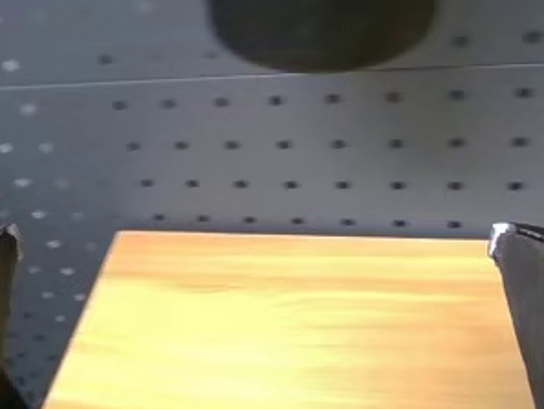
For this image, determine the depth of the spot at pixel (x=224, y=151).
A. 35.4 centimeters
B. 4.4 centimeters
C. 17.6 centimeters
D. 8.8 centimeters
A
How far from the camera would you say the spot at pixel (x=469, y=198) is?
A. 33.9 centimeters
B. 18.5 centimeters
A
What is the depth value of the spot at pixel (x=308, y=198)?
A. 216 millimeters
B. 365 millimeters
B
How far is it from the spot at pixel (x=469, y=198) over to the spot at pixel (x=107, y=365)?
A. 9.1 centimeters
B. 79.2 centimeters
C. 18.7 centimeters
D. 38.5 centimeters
C
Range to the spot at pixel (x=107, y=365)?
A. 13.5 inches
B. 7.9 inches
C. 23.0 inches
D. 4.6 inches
A
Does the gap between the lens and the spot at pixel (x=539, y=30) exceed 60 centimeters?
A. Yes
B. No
B
